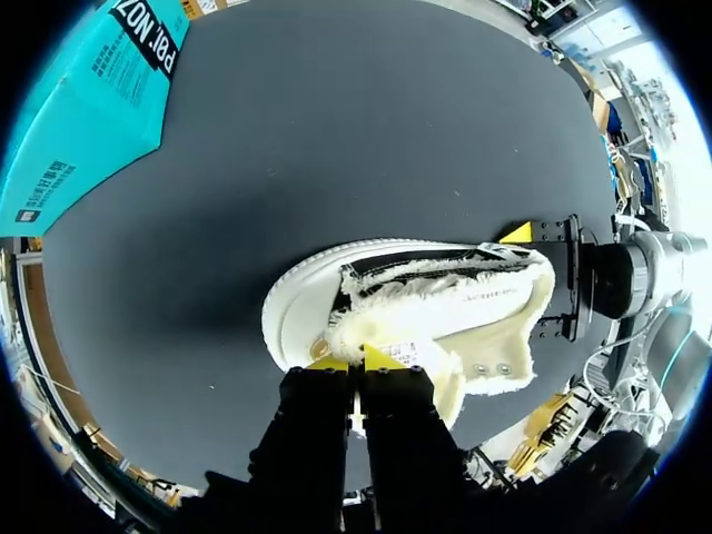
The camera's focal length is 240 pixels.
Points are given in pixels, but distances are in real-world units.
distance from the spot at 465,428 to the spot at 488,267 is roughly 22.2 cm
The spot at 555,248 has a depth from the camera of 23.1 cm.
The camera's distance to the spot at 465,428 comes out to 22.8 cm.
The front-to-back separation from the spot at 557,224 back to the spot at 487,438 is 6.9 cm.
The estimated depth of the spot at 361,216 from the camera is 18.3 cm.
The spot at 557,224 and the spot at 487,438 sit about 32.0 cm from each other.
